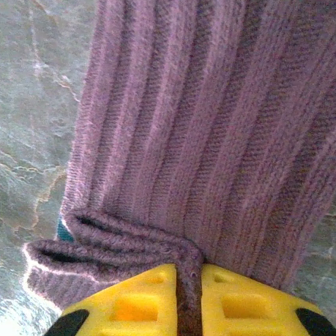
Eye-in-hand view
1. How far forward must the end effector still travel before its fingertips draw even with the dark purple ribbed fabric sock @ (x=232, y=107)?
0.6 cm
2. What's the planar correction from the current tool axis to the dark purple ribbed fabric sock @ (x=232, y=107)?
Right: 1.0 cm / up: 5.5 cm
